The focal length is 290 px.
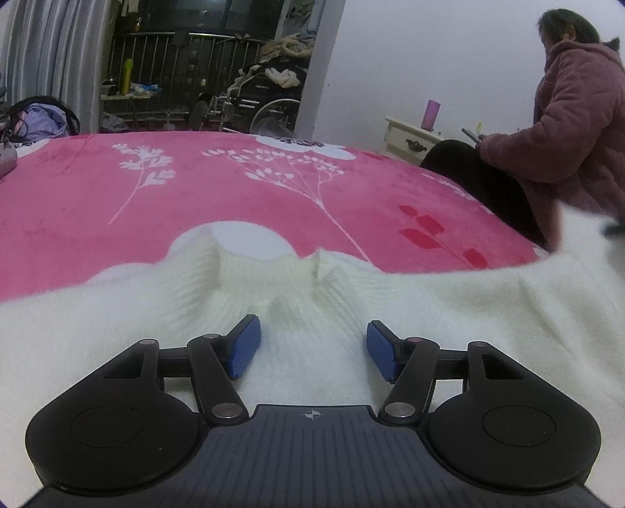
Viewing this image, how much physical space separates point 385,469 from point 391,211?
0.35 metres

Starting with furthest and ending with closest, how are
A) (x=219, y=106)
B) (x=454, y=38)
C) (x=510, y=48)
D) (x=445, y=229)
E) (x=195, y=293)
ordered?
(x=219, y=106), (x=454, y=38), (x=510, y=48), (x=445, y=229), (x=195, y=293)

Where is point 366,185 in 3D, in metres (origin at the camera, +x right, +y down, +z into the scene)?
(0.080, -0.110, 0.432)

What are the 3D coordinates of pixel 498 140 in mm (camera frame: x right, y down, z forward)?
(422, -268, 533)

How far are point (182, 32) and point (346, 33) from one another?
70.94 inches

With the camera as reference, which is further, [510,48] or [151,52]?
[151,52]

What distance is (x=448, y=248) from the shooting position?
1.054ft

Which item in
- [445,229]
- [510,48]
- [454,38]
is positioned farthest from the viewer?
[454,38]

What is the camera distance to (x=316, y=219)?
29.5 cm

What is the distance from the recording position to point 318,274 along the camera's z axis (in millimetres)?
193

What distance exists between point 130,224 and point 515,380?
0.27 metres

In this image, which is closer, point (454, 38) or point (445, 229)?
point (445, 229)

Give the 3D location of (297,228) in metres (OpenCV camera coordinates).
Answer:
(-0.015, -0.027, 0.268)

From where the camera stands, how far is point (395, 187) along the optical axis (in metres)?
0.46

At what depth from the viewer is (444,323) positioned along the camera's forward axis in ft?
0.57

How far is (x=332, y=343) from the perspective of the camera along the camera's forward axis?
0.14m

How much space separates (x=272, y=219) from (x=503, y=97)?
1.55 meters

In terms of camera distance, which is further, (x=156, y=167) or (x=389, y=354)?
(x=156, y=167)

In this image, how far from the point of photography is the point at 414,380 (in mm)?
75

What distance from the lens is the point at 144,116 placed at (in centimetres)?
200.0

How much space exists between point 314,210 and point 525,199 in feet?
1.65

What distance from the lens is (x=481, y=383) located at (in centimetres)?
6.7

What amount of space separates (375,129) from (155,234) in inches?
59.20
